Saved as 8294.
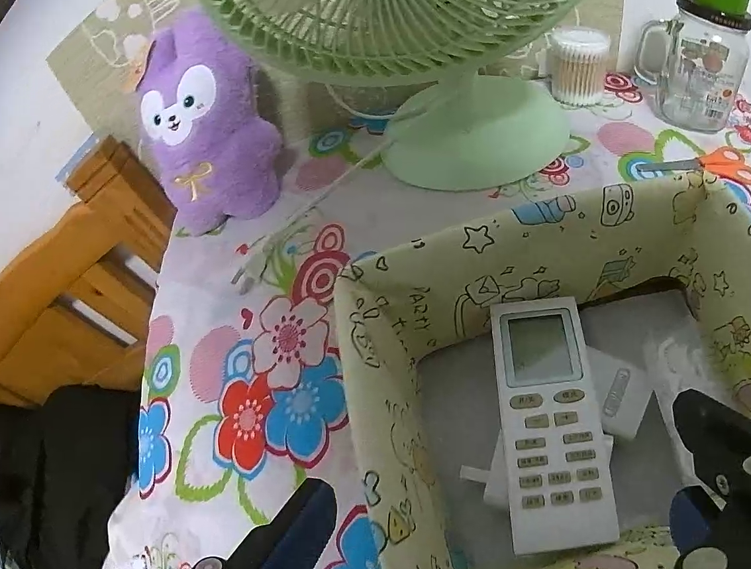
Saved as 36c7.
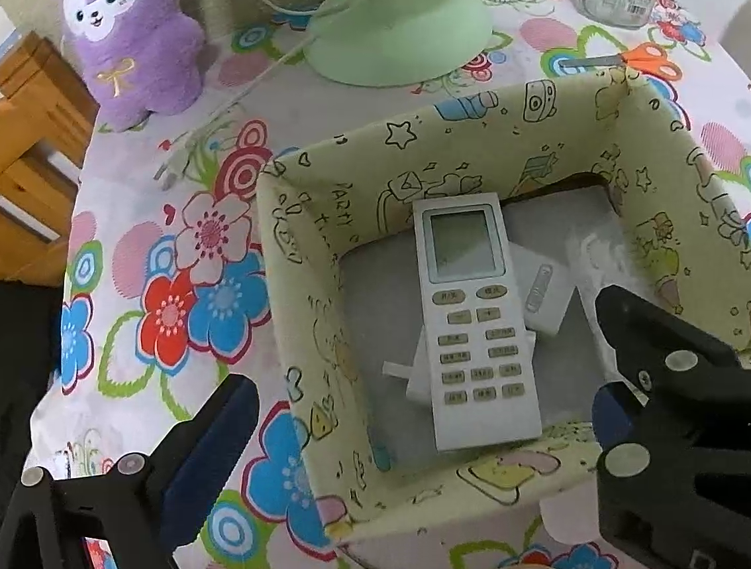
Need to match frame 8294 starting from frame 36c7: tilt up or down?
Up
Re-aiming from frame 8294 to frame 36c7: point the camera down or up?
Down
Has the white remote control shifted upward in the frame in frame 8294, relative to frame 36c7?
No
